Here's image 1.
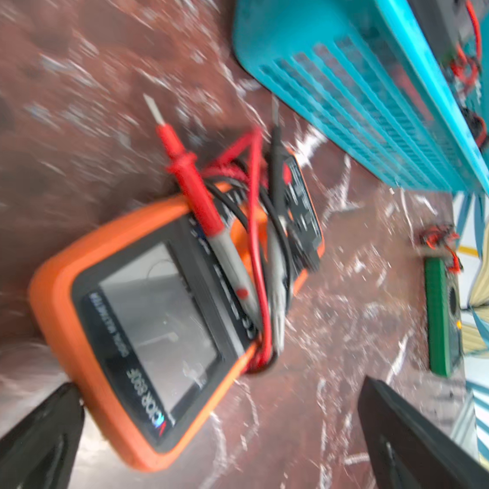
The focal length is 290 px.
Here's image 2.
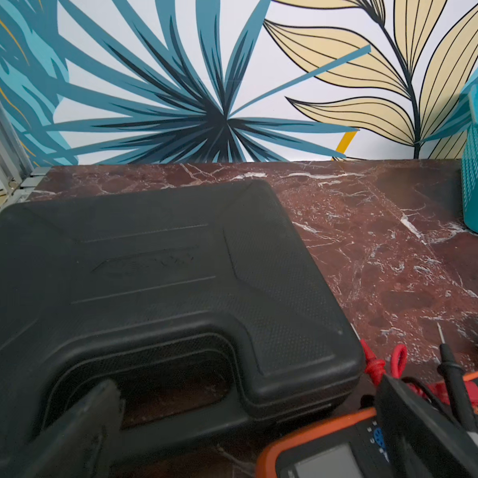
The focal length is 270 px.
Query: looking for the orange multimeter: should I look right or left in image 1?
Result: left
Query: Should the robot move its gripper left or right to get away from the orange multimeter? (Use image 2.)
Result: left
